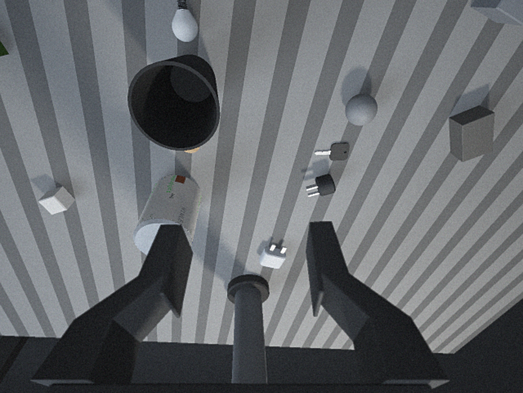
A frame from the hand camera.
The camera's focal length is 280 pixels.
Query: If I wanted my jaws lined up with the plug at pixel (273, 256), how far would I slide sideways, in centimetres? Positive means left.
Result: -2.6
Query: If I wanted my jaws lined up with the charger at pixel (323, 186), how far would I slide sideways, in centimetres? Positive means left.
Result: -9.6
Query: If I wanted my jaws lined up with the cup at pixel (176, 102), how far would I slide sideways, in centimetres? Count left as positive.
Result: 10.1
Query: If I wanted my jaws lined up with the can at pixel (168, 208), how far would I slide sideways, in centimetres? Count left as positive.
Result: 11.5
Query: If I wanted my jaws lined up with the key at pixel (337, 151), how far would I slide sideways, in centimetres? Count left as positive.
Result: -11.6
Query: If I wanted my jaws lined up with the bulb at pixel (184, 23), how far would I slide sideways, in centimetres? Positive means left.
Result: 7.7
